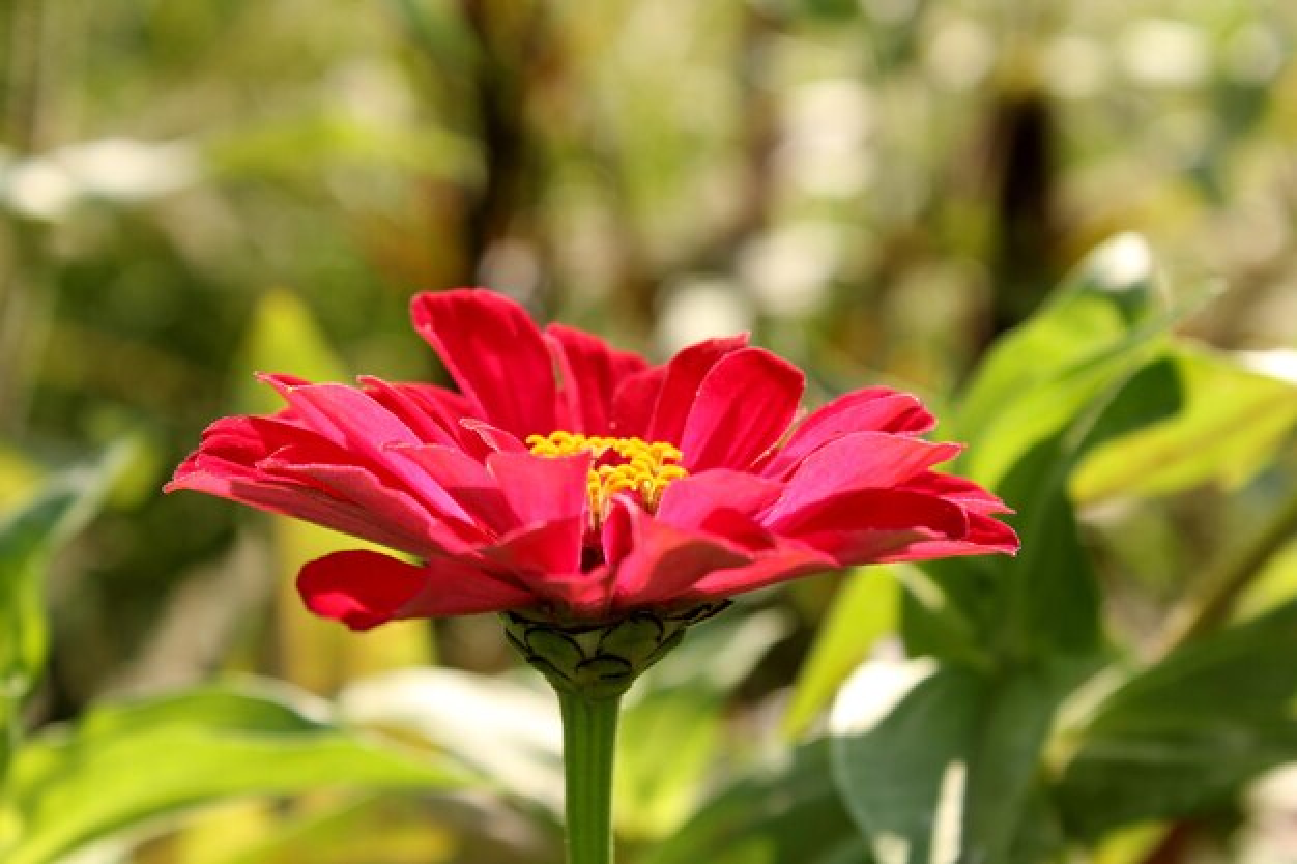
What is the depth value of the sunlit leaf at pixel (1057,357)?
A) 4.2cm B) 31.9cm C) 8.2cm D) 16.2cm
Answer: B
Grasp planning: width of the blurred green leaf at pixel (1043,448)?
A) 3.4cm B) 2.4cm C) 4.8cm
Answer: B
What's the depth to the blurred green leaf at pixel (1043,448)?
A) 12.0cm B) 19.1cm C) 30.6cm D) 48.8cm
Answer: C
Give me the depth of the flower petal at pixel (400,589).
A) 38.0cm B) 8.4cm C) 23.0cm D) 13.9cm
Answer: C
Need depth of the pink petal at pixel (299,492) from the camera.
A) 22.9cm B) 42.9cm C) 12.2cm D) 80.4cm
Answer: A
